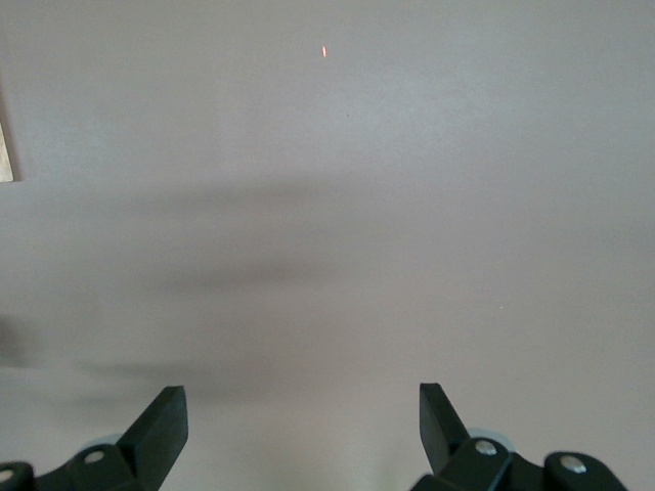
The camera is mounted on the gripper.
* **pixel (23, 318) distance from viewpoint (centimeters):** 56.3
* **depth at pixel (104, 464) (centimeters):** 10.0
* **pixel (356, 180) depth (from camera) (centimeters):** 51.4
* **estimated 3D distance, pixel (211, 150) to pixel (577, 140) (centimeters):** 46.7
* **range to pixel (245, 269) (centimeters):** 54.4
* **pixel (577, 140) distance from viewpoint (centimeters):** 49.8
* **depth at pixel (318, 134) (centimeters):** 50.1
